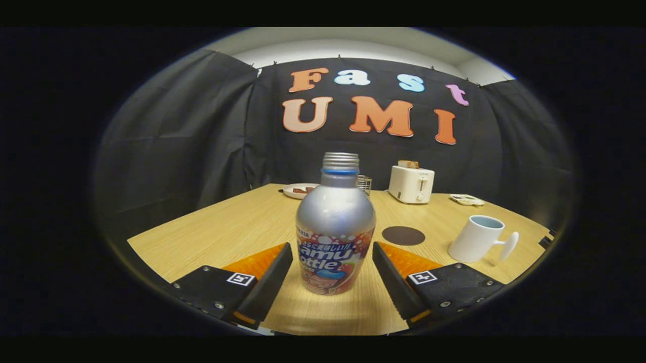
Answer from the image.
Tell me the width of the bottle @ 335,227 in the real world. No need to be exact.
6 centimeters

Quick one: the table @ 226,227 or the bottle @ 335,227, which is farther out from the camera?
the table

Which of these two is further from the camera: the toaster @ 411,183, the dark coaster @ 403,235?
the toaster

